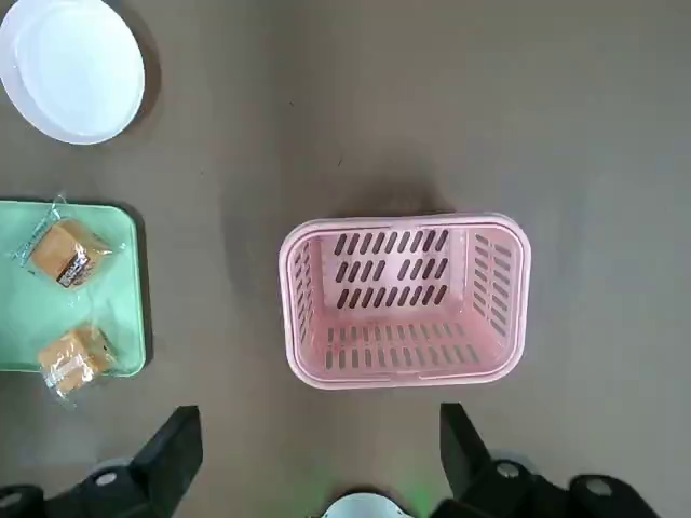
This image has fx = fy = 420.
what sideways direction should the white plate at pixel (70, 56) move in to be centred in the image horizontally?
Right
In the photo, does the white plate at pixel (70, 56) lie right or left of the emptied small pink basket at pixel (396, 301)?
Left
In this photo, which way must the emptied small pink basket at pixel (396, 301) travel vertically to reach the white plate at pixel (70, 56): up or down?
Up
